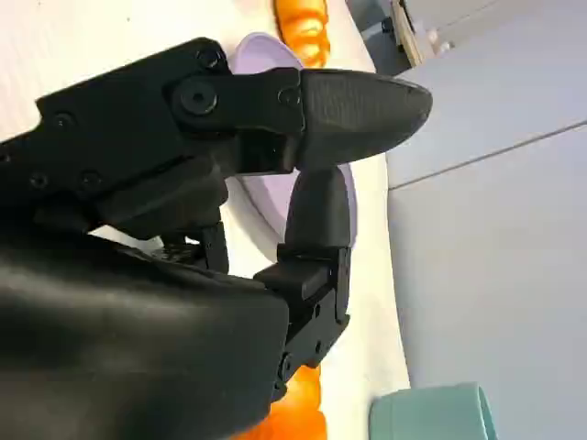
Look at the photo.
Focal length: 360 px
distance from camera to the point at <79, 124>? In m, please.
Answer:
approx. 0.062 meters
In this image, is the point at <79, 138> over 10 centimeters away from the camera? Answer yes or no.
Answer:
no
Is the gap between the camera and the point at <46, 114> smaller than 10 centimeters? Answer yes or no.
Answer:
yes
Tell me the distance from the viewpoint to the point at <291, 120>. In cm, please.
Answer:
approx. 6.9 centimeters
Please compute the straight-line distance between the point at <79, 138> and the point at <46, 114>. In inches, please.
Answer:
approx. 0.3 inches
